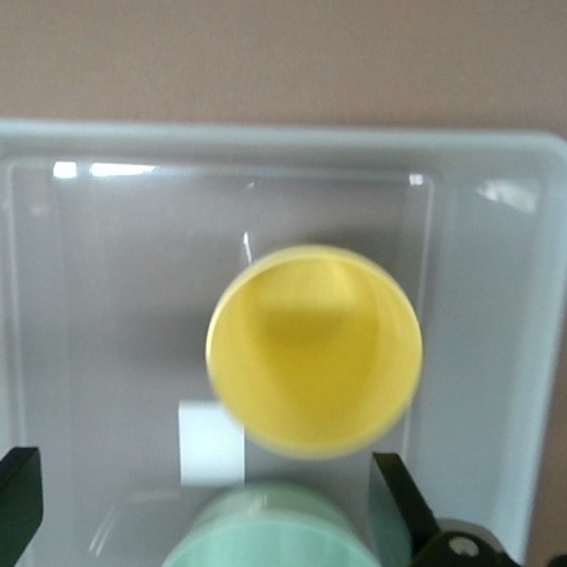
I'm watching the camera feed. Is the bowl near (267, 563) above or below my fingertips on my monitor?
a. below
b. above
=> a.
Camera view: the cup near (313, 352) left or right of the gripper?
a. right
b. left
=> a.
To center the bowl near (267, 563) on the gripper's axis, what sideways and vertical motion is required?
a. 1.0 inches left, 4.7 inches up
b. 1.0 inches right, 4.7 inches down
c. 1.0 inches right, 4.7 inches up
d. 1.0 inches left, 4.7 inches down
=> b.
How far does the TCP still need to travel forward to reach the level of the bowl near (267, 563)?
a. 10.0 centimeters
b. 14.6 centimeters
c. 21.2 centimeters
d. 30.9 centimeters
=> b.
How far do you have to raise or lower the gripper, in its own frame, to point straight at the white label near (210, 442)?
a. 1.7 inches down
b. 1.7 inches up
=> a.
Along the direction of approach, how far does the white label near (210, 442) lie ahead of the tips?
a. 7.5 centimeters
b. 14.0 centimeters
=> b.
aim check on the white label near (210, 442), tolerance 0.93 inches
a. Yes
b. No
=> b.
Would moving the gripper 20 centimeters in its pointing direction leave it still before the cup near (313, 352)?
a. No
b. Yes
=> a.
